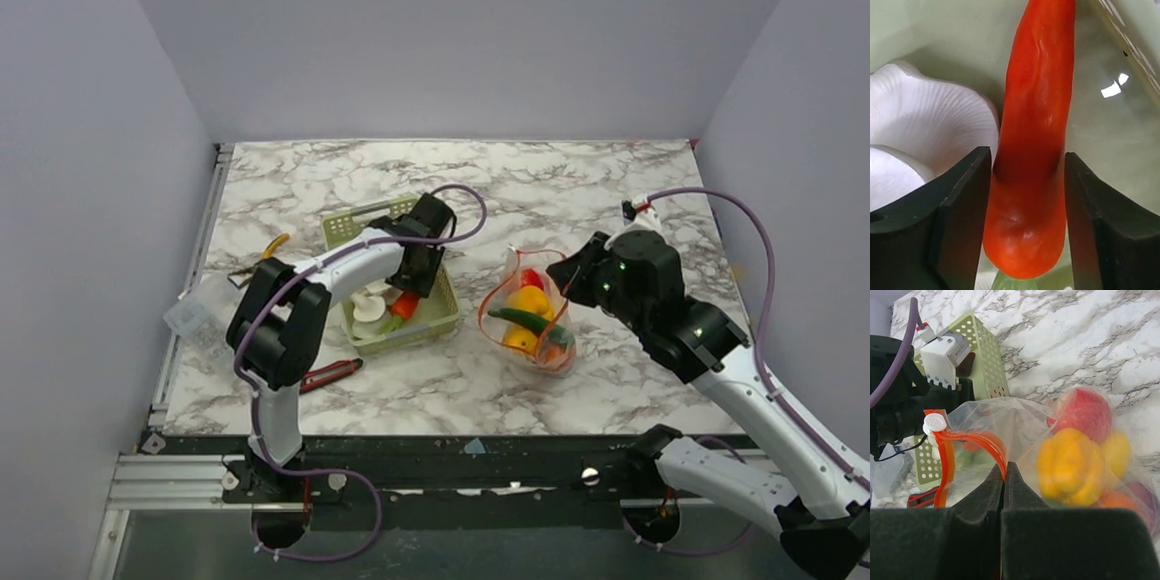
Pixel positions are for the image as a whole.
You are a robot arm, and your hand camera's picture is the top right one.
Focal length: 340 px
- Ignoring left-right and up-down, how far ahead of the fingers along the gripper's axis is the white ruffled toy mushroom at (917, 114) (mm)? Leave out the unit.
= 9
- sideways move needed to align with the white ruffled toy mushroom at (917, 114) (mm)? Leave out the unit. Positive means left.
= 44
